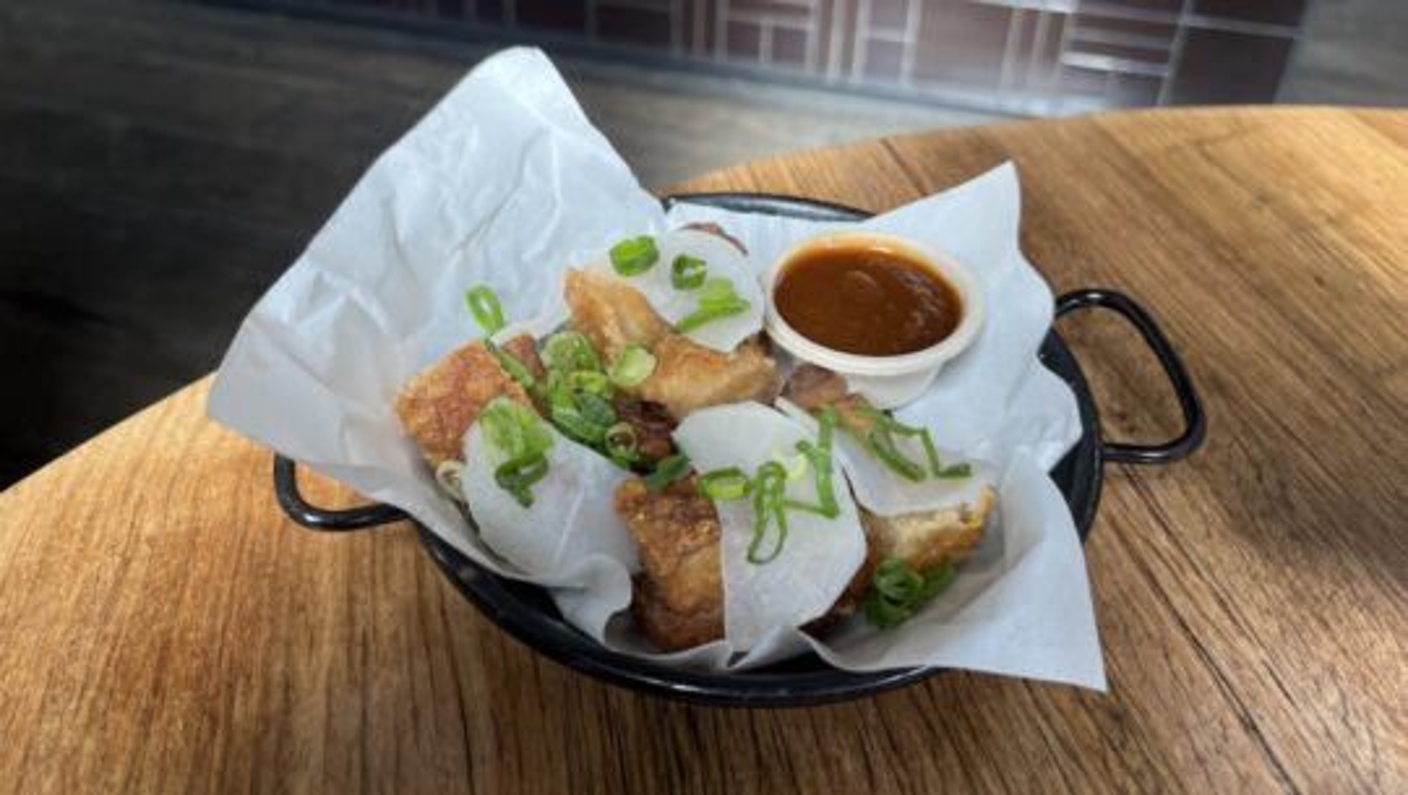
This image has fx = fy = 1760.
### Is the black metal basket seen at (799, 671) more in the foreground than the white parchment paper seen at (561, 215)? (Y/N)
Y

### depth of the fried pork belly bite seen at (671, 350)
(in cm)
I'd estimate 55.6 centimetres.

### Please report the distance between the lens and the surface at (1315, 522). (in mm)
Depth: 565 millimetres.

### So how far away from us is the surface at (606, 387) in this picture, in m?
Depth: 0.551 metres.

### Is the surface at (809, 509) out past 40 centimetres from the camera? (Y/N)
Y

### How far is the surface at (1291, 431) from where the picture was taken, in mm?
596 millimetres, roughly.

